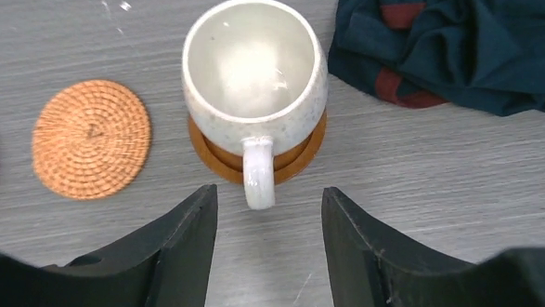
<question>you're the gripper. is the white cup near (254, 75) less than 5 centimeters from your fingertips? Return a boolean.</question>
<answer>False</answer>
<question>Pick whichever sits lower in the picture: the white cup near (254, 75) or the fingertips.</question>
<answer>In the picture, the fingertips appear lower than the white cup near (254, 75).</answer>
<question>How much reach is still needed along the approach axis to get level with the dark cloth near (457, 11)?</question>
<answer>Close to 145 millimeters.</answer>
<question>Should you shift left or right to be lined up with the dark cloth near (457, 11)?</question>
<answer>That's right.</answer>
